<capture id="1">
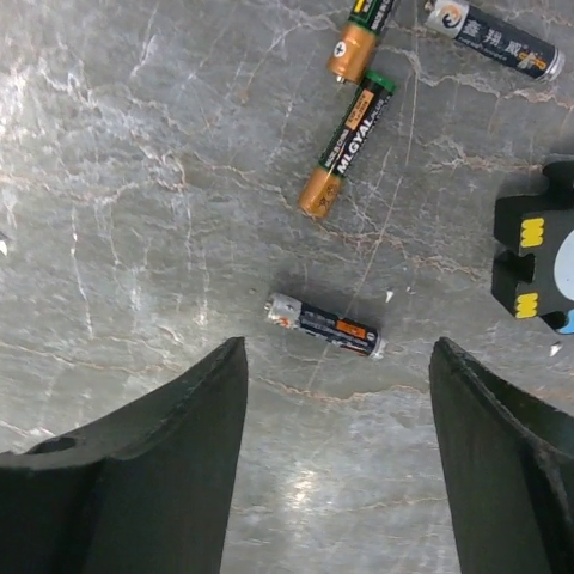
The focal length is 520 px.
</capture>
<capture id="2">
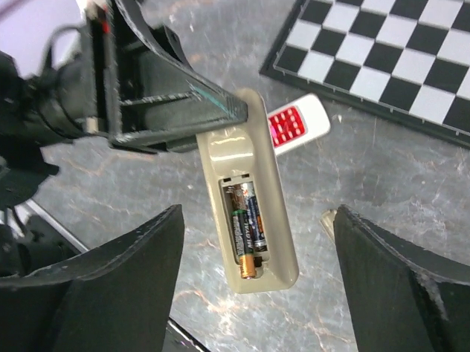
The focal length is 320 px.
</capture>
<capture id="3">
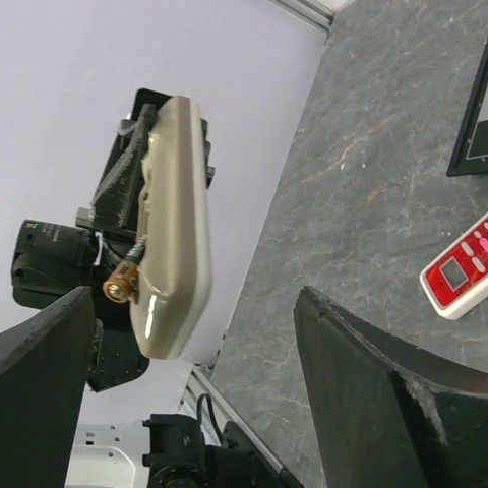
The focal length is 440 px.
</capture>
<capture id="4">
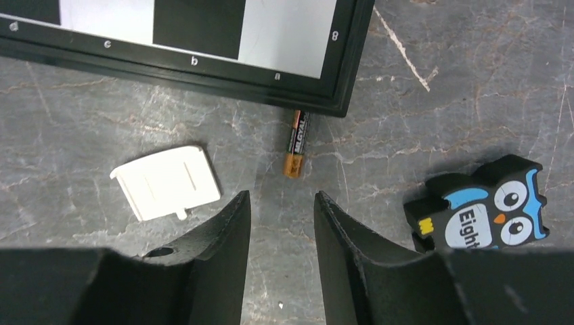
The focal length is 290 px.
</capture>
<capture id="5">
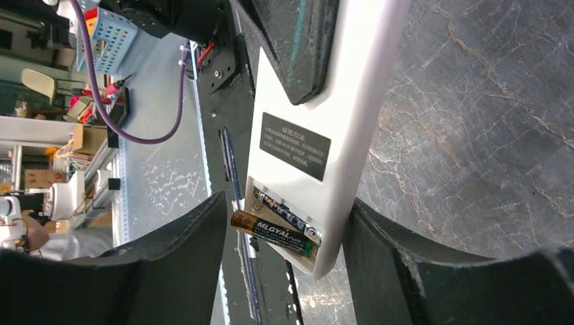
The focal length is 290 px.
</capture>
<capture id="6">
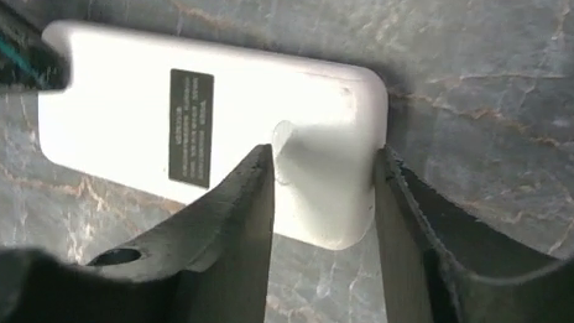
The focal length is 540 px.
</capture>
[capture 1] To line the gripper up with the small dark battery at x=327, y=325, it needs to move 0.4 cm left.
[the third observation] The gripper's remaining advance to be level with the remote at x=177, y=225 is 2.4 cm.
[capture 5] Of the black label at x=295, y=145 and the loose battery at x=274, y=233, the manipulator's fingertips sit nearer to the loose battery.
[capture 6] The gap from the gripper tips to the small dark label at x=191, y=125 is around 4.7 cm.
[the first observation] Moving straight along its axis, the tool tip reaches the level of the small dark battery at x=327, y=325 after 1.5 cm.
